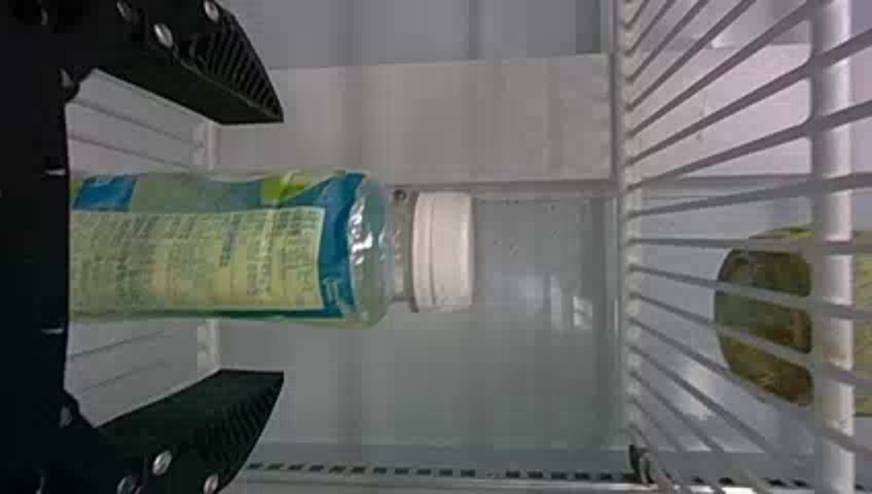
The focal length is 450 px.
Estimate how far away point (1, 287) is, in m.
0.069
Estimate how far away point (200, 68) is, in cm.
13.9
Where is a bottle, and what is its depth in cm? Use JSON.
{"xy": [299, 248], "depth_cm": 13.2}
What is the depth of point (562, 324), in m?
0.306
